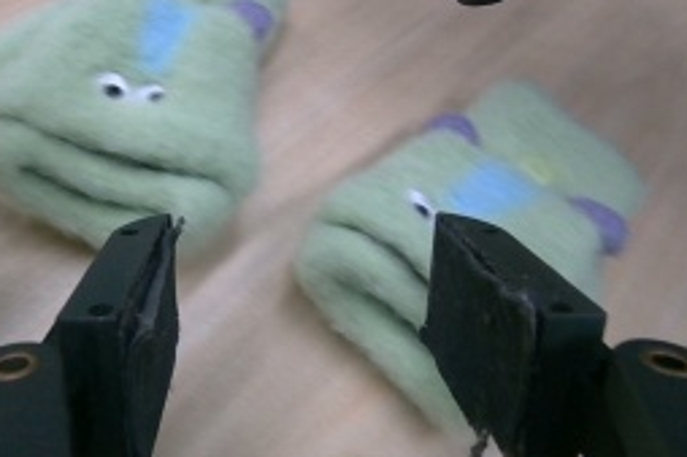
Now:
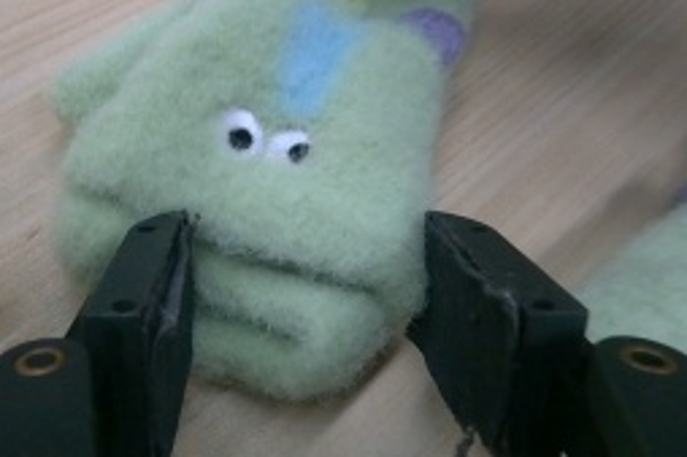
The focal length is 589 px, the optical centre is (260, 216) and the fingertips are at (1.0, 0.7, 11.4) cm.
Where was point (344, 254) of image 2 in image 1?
[193, 151]
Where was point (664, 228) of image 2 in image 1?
[402, 148]
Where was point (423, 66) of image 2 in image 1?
[241, 36]
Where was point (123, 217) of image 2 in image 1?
[29, 129]
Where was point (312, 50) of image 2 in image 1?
[161, 28]
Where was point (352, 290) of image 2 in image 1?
[202, 176]
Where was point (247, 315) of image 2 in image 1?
[130, 198]
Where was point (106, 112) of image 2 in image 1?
[12, 65]
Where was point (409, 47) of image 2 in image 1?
[230, 23]
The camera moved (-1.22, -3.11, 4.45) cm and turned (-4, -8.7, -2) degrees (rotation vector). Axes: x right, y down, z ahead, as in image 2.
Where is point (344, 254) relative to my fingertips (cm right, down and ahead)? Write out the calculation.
In image 1: (193, 151)
Lens distortion: small
Without the rotation = (193, 151) rotated by (4, 8.7, 2) degrees = (286, 109)
Parallax in y = 109 - 254 = -145 px
Pixels from centre = 109 - 216 = -107 px
Depth = (focal length * move down - pixels from centre * move ahead) / parallax = (589 * (-3.11) - (-107) * 4.45) / (-145) = (-1831.79 - (-476.15)) / (-145) = -1355.64 / (-145) = 9.3 cm
Right of the camera = (x - centre x) * depth / focal length = (344 - 260) * 9.3 / 589 = 1.3 cm
Down from the camera = (y - centre y) * depth / focal length = (254 - 216) * 9.3 / 589 = 0.6 cm
Offset = (right, down, depth) - fingertips = (1.3, 0.6, 9.3) - (1.0, 0.7, 11.4) = (0.3, -0.1, -2.1) cm
Between the fingers? yes
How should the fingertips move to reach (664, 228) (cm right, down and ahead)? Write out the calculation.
In image 1: (402, 148)
Lens distortion: small
Without the rotation = (402, 148) rotated by (4, 8.7, 2) degrees = (506, 108)
Parallax in x = 506 - 664 = -158 px
Pixels from centre = 506 - 260 = 246 px
Depth = (focal length * move right - pixels from centre * move ahead) / parallax = (589 * (-1.22) - 246 * 4.45) / (-158) = (-718.58 - 1094.7) / (-158) = -1813.28 / (-158) = 11.5 cm
Right of the camera = (x - centre x) * depth / focal length = (664 - 260) * 11.5 / 589 = 7.9 cm
Down from the camera = (y - centre y) * depth / focal length = (228 - 216) * 11.5 / 589 = 0.2 cm
Offset = (right, down, depth) - fingertips = (7.9, 0.2, 11.5) - (1.0, 0.7, 11.4) = (6.9, -0.5, 0.1) cm
Between the fingers? no
